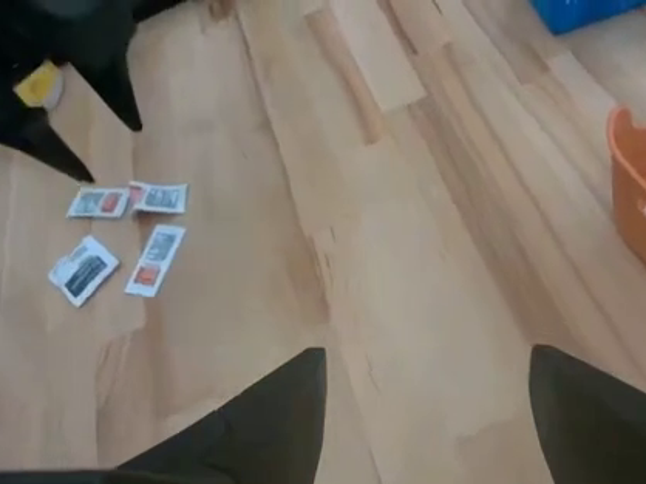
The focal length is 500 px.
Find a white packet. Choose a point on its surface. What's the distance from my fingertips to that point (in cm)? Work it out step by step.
Where the fingertips would meet: at (433, 367), depth ≈ 10.9 cm
White packet: at (82, 271), depth ≈ 42.3 cm
Forward = object depth - fingertip depth = 42.3 - 10.9 = 31.4 cm
Right of the fingertips ≈ -26.8 cm
Down from the fingertips ≈ -2.7 cm
Straight-line distance = √(forward² + right² + down²) = √(31.4² + (-26.8)² + (-2.7)²) = 41.4 cm
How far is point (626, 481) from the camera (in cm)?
7.1
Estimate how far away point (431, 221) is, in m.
0.36
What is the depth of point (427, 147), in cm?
39.6
